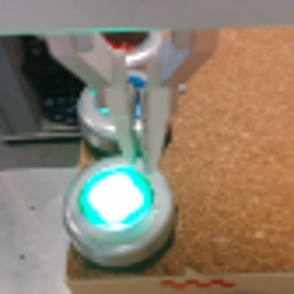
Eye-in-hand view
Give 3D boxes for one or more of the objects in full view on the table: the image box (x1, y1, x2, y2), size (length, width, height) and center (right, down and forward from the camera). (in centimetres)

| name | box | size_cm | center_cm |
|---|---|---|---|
| round silver light | [63, 158, 175, 266] | [6.5, 6.1, 3.7] | [-1.7, 4.5, 23.5] |

